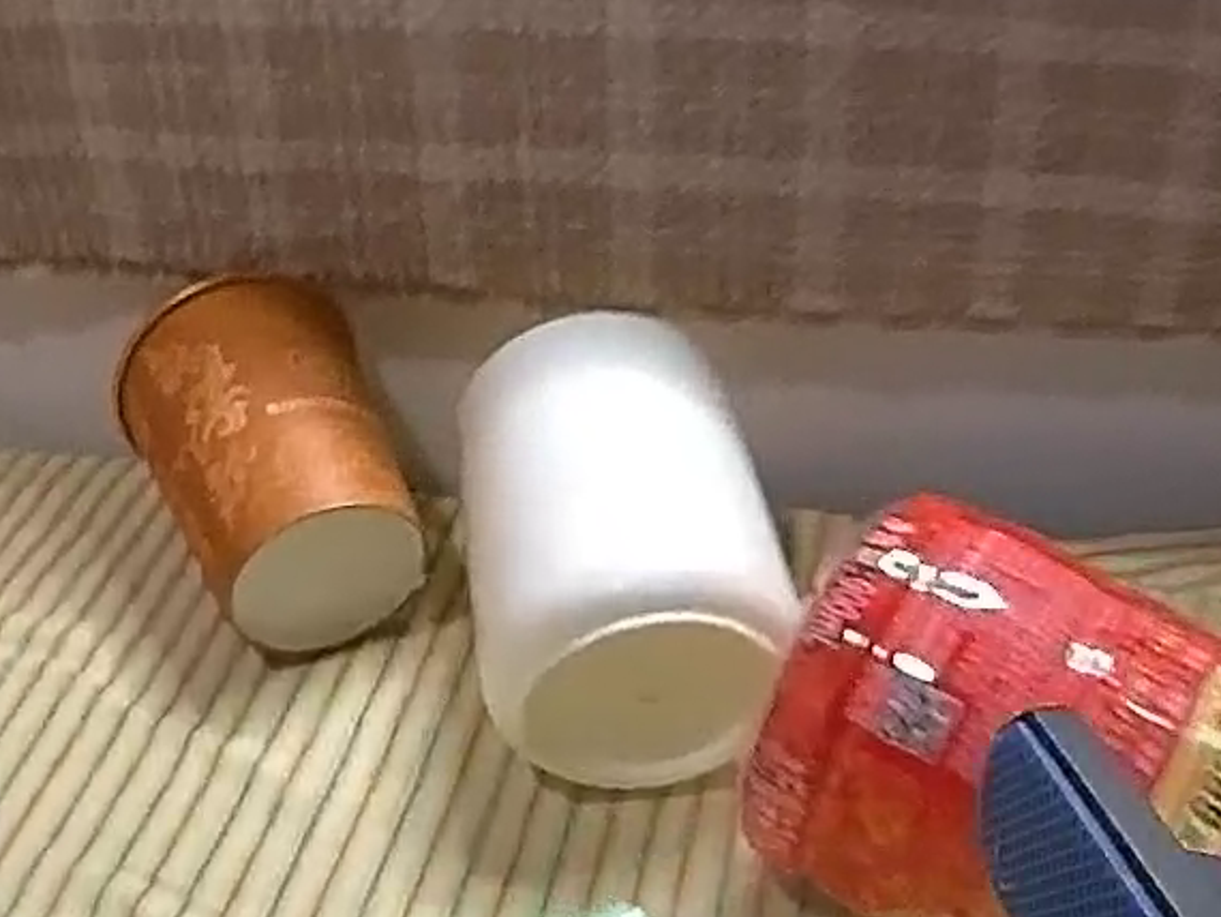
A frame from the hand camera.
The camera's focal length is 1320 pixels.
If sunlight bounced off a mirror at the red cup at 956,626 and landed on the white cup at 635,596, which way in the frame would the reflected light travel, right or left?
=> left
For a viewer looking at a mirror reflection of this photo, which item sits on the left-hand side, the red cup at 956,626 or the white cup at 635,596?
=> the red cup
